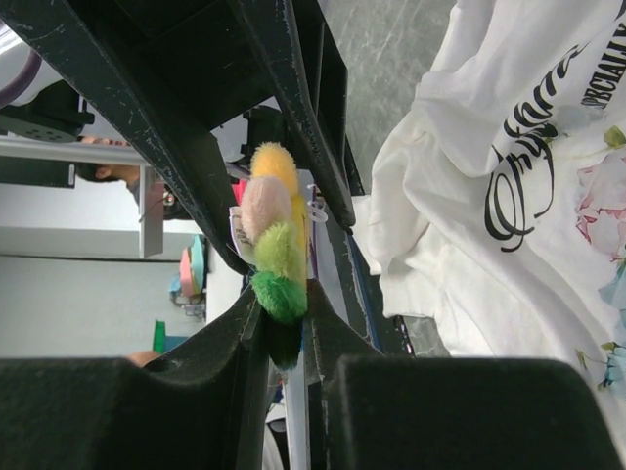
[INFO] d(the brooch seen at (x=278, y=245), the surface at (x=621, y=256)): 6.9 in
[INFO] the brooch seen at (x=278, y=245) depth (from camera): 4.0 in
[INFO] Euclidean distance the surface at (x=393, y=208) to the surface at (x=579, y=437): 13.4 in
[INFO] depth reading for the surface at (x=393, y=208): 14.3 in
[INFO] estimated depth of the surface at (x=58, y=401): 1.2 in
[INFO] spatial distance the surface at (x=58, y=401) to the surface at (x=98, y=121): 19.7 in
